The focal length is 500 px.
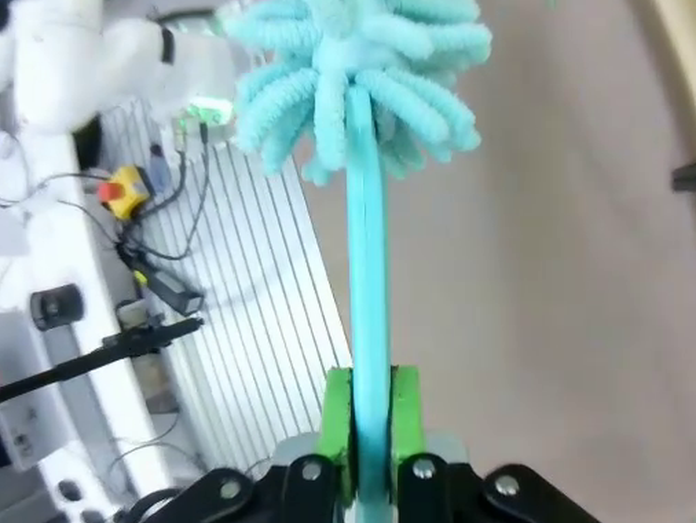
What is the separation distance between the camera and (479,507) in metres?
0.090

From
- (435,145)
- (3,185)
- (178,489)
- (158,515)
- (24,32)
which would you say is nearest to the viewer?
(158,515)

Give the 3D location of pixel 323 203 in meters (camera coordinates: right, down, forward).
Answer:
(-0.031, -0.074, 0.624)

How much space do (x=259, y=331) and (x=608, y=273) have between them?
58.9 centimetres

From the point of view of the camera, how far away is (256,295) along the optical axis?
85.7 centimetres

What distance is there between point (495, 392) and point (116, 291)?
75.2 cm

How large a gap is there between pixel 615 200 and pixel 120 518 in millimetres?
1186

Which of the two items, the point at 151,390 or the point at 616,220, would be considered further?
the point at 151,390

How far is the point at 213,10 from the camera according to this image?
32.84 inches

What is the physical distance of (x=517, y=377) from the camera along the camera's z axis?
1.802ft

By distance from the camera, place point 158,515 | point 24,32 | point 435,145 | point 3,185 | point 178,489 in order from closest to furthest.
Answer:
point 158,515 → point 435,145 → point 24,32 → point 178,489 → point 3,185

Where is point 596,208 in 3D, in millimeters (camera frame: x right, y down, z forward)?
(268, -58, 490)

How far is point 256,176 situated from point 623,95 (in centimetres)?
58.3

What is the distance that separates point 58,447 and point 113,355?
1.915ft

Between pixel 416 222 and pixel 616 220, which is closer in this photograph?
pixel 616 220

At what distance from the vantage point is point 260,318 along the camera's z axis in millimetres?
860

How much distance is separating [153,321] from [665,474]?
921 mm

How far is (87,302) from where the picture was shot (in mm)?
916

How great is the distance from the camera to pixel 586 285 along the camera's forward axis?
505 mm

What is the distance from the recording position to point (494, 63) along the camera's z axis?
1.688ft

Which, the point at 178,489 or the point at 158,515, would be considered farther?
the point at 178,489

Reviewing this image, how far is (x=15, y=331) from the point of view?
992 millimetres

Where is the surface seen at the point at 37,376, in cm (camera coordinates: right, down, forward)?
(-37.5, 13.6, 50.8)
